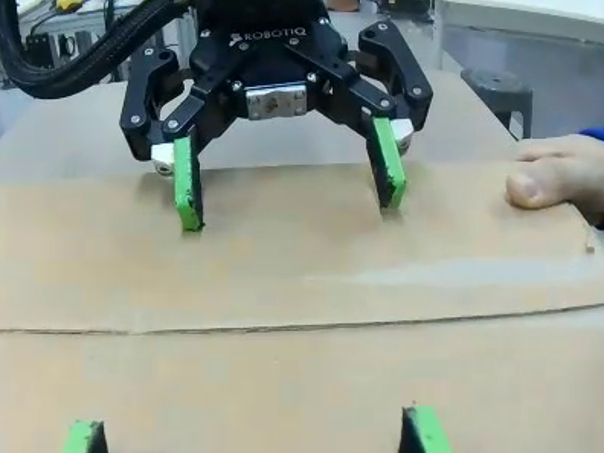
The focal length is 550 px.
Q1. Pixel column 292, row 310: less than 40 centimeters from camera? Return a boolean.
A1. true

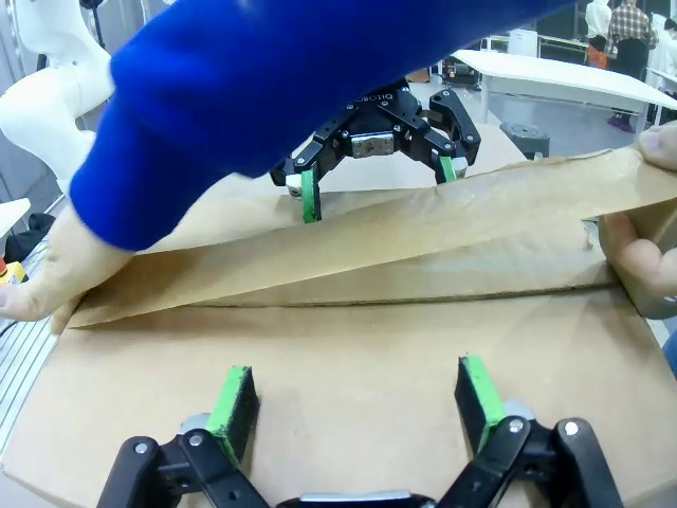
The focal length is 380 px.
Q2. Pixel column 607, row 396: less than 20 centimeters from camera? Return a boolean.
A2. true

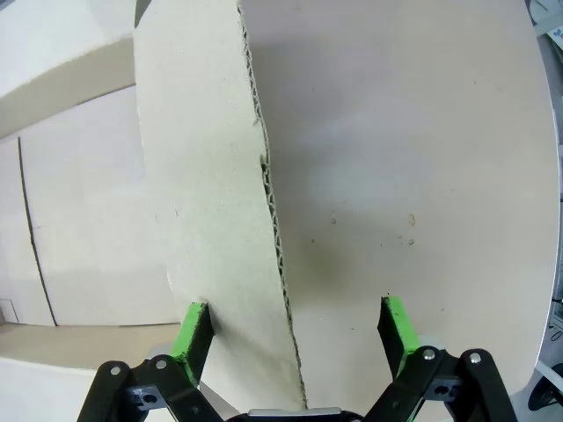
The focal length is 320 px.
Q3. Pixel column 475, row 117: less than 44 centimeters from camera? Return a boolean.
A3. true

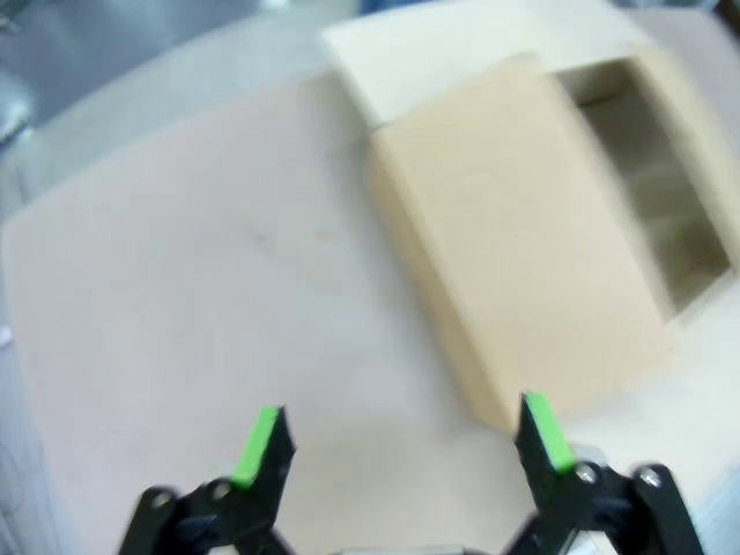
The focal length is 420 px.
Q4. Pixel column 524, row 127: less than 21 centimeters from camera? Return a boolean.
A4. false

